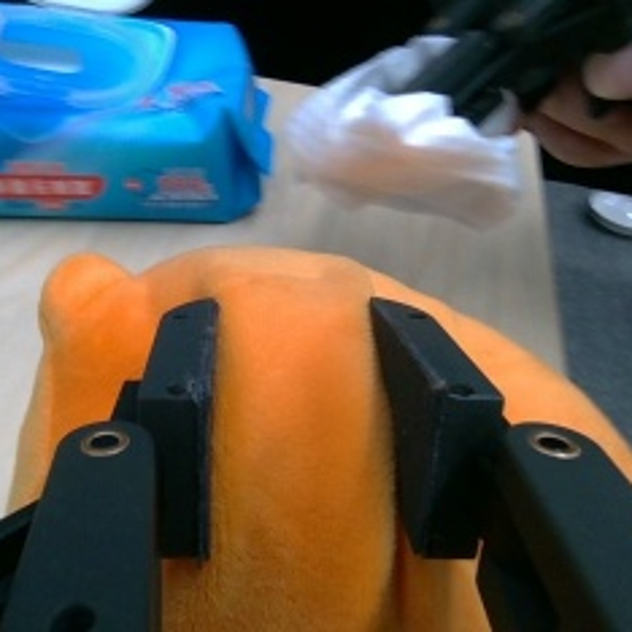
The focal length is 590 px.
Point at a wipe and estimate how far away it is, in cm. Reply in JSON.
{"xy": [384, 152], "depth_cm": 14.8}
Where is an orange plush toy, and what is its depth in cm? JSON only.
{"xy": [314, 568], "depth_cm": 8.1}
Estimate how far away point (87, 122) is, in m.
0.27
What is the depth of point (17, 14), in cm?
30.7
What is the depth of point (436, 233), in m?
0.31
